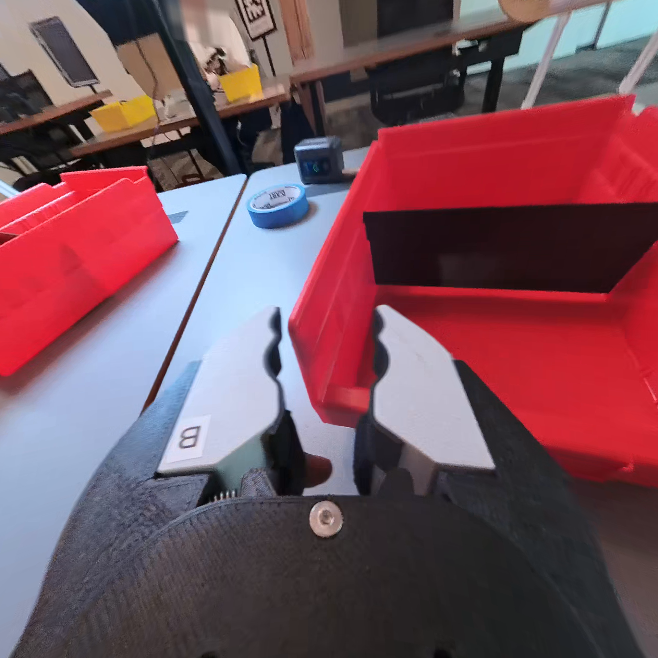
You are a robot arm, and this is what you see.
how far away is the spot at pixel column 531, row 429 from the camera in this shot
Give it in cm. Digits only.
12.1
What is the Euclidean distance between the spot at pixel column 521, row 307 and the spot at pixel column 531, row 429, in cm? Digits only.
14.2
How much distance lies between the spot at pixel column 645, row 34 and the spot at pixel column 179, row 238, point to point, in cm? Digits only.
601.5
Along the viewing direction, how far away is the spot at pixel column 521, row 307, in cm? Digits only.
22.8
What is the depth value of the spot at pixel column 30, row 551, in cm? Digits only.
17.8
Estimate the true distance between the spot at pixel column 30, row 551 and the spot at pixel column 142, row 93. Give it in cm. Digits only.
508.2
